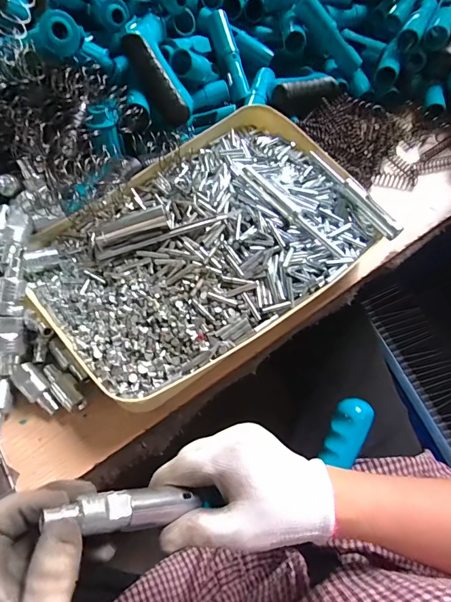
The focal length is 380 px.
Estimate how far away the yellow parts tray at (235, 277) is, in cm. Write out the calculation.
Endpoints: (63, 343), (342, 168)
Real size ≈ 33.5 cm
Apparent size = √((342 - 63)² + (343 - 168)²) = 329 px
Depth = focal length · real size / apparent size = 380 · 33.5 / 329 = 38.7 cm
